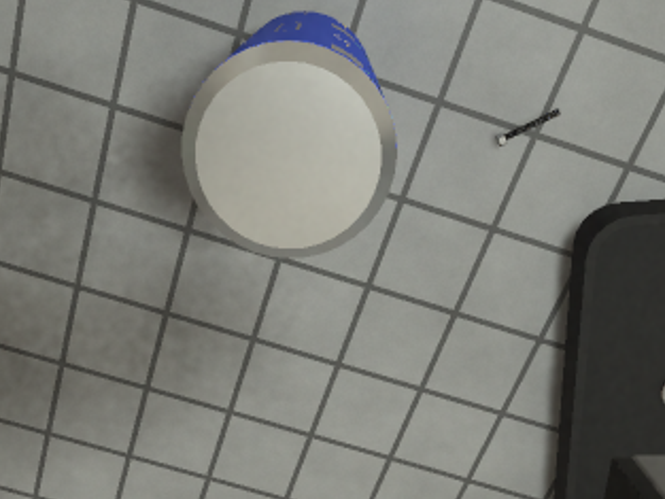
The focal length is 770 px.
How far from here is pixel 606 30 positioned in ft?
1.023

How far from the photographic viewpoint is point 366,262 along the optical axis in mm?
342

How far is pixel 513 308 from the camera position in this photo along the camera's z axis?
1.146 feet

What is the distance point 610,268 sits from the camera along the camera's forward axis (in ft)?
1.115

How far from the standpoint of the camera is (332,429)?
0.370 m

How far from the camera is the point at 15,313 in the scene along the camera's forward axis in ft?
1.145

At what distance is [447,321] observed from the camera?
35.1cm
